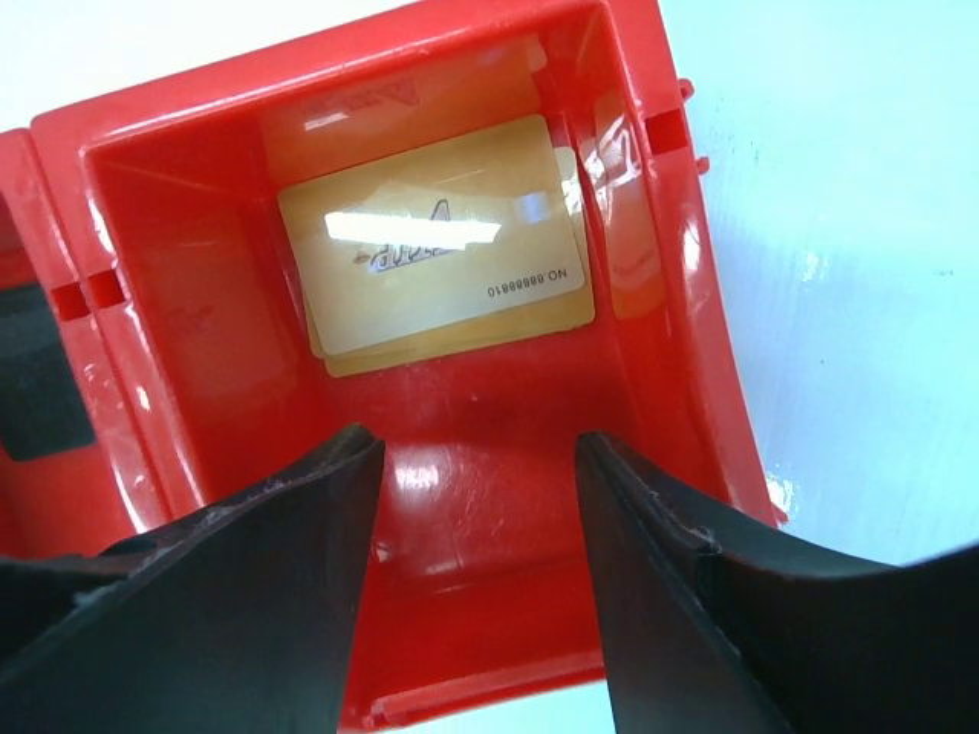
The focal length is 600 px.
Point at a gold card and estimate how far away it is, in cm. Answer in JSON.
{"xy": [444, 248], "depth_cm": 18.5}
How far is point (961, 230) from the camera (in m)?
0.186
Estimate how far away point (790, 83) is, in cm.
17.6
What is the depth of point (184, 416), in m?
0.126
